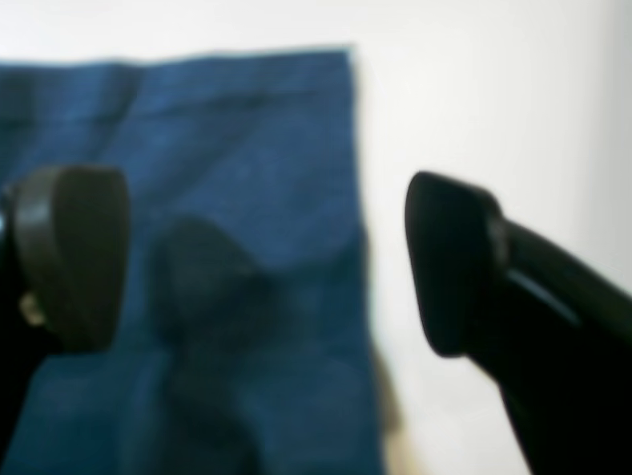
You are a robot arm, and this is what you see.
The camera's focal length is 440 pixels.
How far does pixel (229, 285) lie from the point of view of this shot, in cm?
Approximately 13.1 centimetres.
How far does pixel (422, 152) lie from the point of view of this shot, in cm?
Approximately 14.3 centimetres.
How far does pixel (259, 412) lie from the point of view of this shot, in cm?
Approximately 12.9 centimetres.
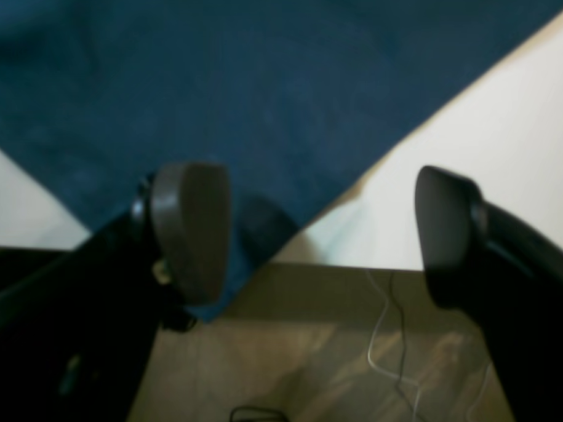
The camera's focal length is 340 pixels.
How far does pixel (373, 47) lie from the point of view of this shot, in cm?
Approximately 12.0 centimetres.
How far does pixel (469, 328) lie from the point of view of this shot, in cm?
Approximately 97.1 centimetres.
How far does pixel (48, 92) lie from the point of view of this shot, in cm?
Approximately 12.3 centimetres.
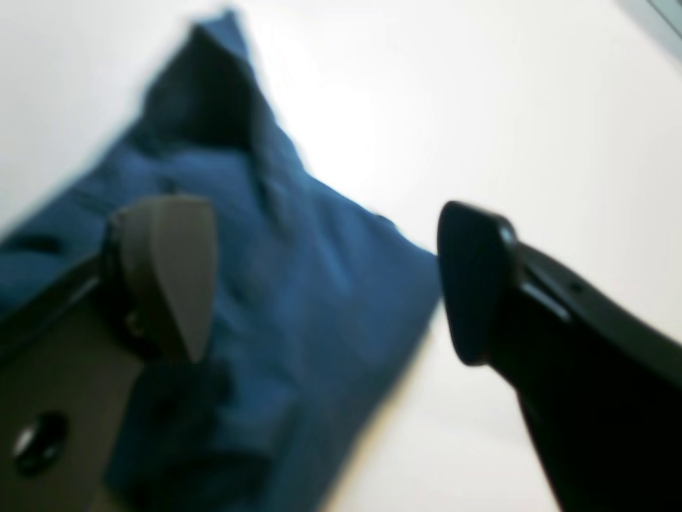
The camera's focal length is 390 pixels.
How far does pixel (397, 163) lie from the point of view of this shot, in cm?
Approximately 28.5 centimetres.
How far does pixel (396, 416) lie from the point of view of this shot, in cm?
Approximately 23.5 centimetres.
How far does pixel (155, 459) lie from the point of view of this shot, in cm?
Approximately 17.8 centimetres.
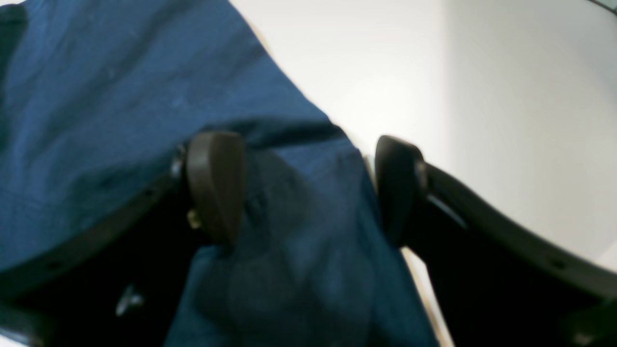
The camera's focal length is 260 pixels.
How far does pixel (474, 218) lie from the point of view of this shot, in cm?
Approximately 6.1 centimetres.
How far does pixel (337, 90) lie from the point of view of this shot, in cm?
Approximately 12.7 centimetres.
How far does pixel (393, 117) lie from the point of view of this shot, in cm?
Approximately 12.5 centimetres.
